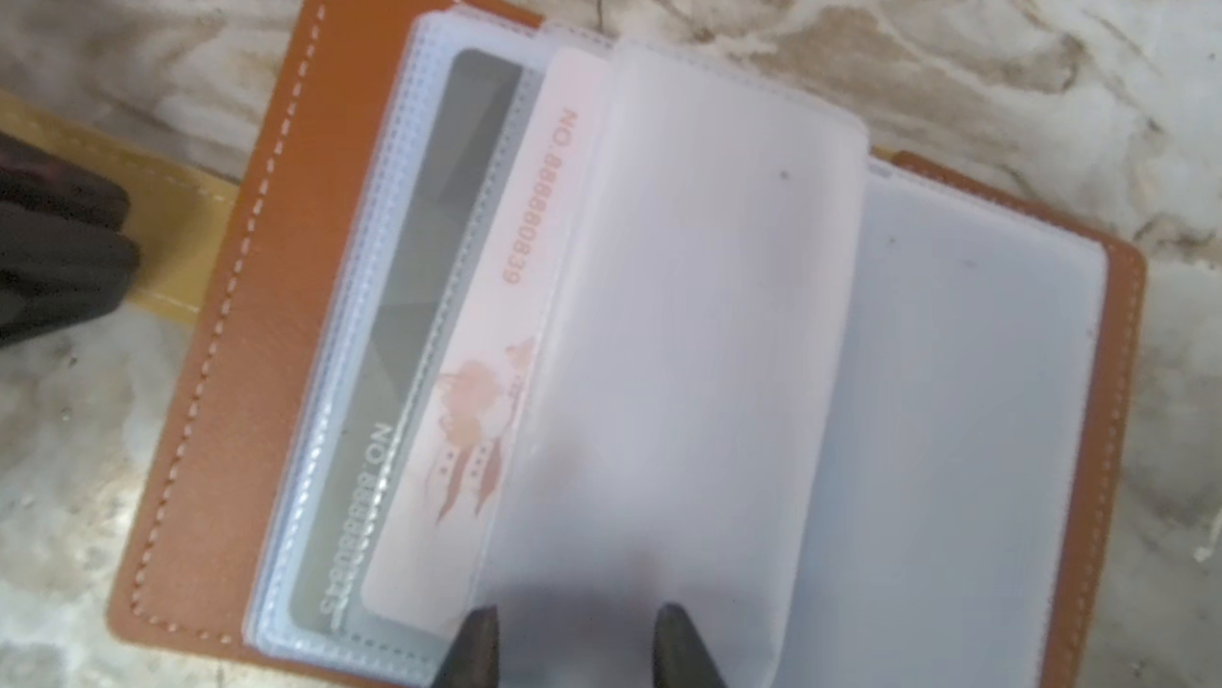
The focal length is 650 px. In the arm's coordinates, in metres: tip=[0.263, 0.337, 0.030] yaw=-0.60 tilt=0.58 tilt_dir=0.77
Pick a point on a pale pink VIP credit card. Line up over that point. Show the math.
Pale pink VIP credit card: at (436, 523)
Where the gripper would land: (572, 643)
Offset right in the picture ~ -0.020 m
Offset up in the picture ~ 0.017 m
Picture right, in the arm's axes = (cos(yaw), sin(yaw)) = (cos(-0.60), sin(-0.60)) = (0.825, -0.565)
Picture up, in the arm's axes = (-sin(yaw), cos(yaw)) = (0.565, 0.825)
Move = offset right * picture right + offset up * picture up = -0.020 * (0.825, -0.565) + 0.017 * (0.565, 0.825) = (-0.007, 0.025) m
Goal = tip + move = (0.263, 0.337) + (-0.007, 0.025) = (0.256, 0.362) m
Distance to move = sqrt((-0.007)**2 + 0.025**2) = 0.026 m
Lined up already (within 0.02 m)? 0.026 >= 0.02, so no
